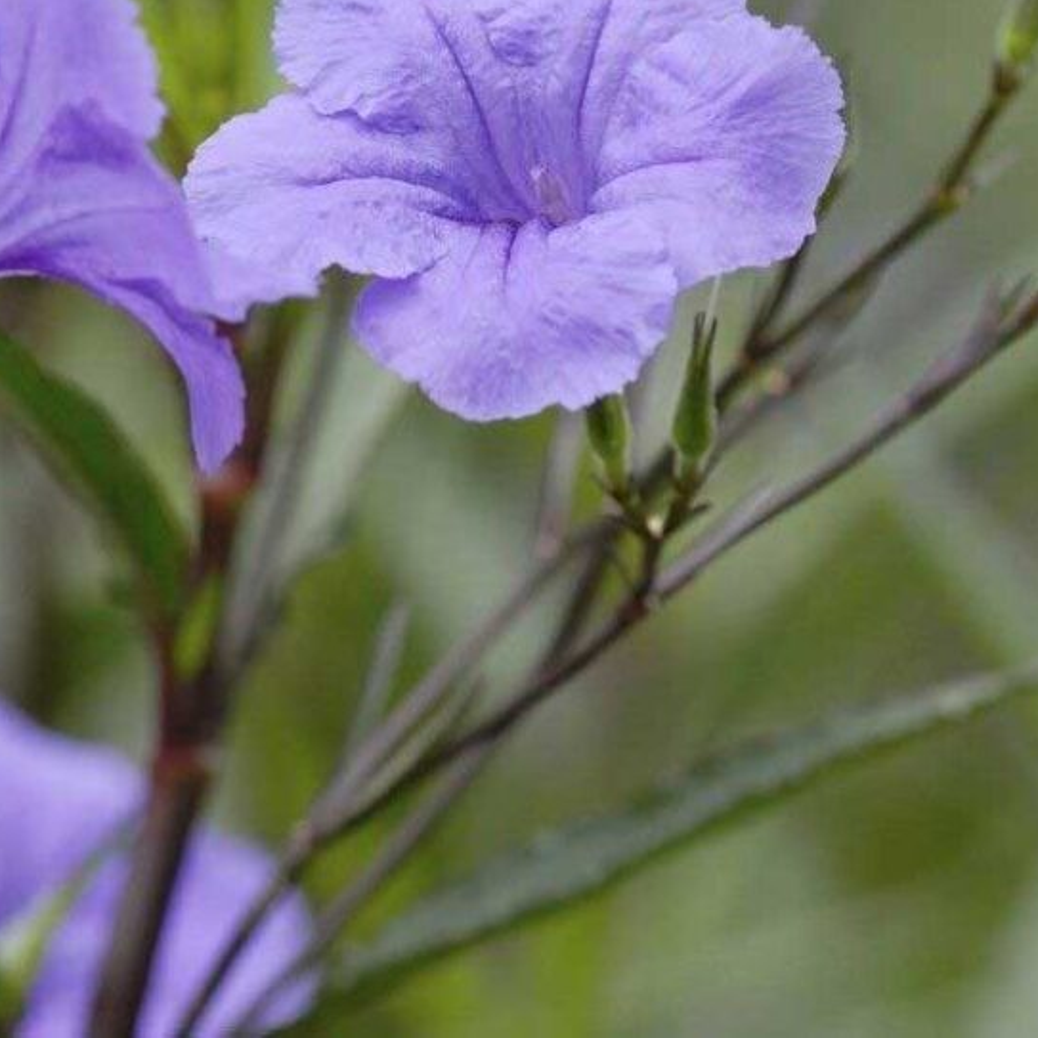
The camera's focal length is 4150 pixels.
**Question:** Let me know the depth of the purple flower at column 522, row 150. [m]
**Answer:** 0.304 metres from the camera.

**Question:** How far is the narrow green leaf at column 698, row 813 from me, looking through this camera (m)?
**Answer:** Roughly 0.336 metres.

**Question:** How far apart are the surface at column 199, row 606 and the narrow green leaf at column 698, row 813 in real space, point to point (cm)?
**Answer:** They're about 4.4 centimetres apart.

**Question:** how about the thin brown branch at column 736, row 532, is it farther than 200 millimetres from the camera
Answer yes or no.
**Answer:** yes

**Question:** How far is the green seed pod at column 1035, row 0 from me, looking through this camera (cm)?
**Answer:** The camera is 32.7 centimetres from the green seed pod at column 1035, row 0.

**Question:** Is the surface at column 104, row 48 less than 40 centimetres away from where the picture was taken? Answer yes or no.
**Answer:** yes

